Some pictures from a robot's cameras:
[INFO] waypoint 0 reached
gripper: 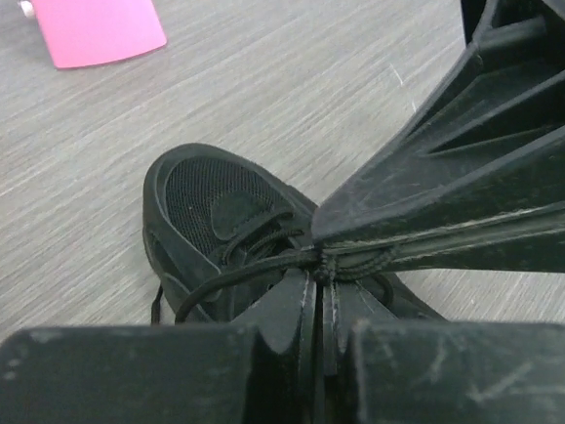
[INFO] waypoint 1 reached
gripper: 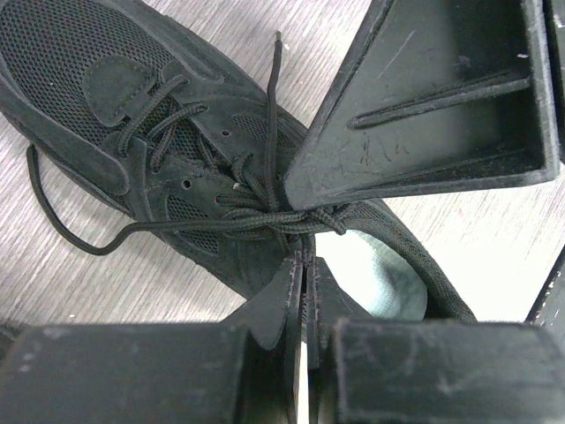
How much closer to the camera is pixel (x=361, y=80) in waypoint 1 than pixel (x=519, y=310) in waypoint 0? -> 15.5 centimeters
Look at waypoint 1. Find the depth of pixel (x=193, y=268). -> 24.2 centimeters
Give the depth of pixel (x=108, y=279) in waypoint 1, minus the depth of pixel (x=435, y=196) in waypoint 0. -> 13.6 centimeters
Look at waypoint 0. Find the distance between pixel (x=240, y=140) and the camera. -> 33.3 centimeters
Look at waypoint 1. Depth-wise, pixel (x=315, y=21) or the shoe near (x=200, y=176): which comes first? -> the shoe near (x=200, y=176)
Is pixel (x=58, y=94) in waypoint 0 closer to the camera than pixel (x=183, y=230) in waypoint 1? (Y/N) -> N
